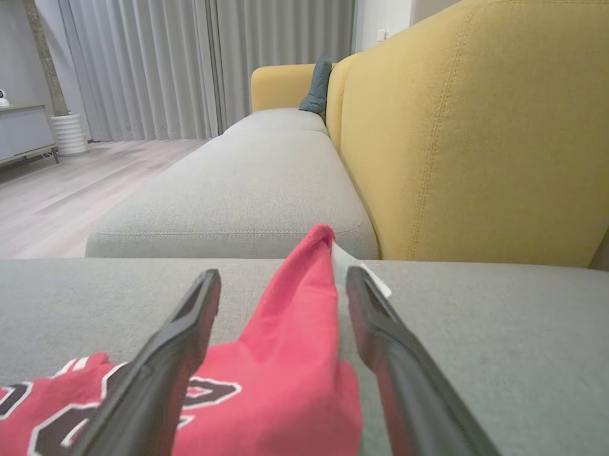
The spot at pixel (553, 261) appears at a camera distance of 49.0 cm.
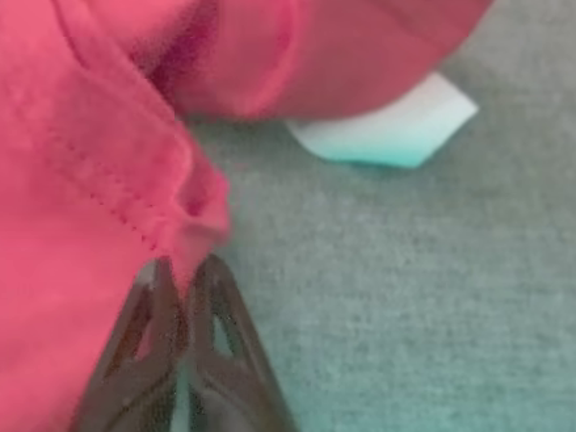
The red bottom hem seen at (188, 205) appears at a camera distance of 11.0 cm.
